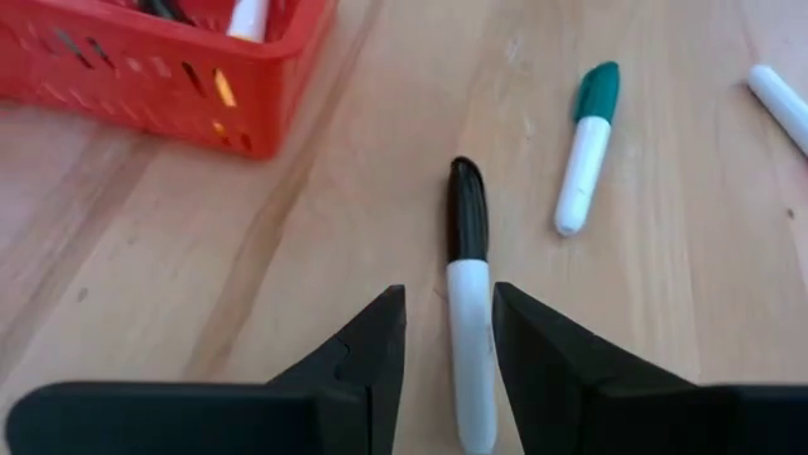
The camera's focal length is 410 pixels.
How much reach is still needed along the approach axis to get level with the green cap at pixel 599,90, in centimetres? Round it. Tell me briefly. 8 centimetres ahead.
How far vertically does the green cap at pixel 599,90 sit from the gripper's forward line, in the gripper's own frame, in centimetres? Round it. Tell me briefly. Approximately 5 centimetres up.
Which way must you shift to be aligned with the green cap at pixel 599,90: left or right? Tell me briefly. Right for the green cap at pixel 599,90.
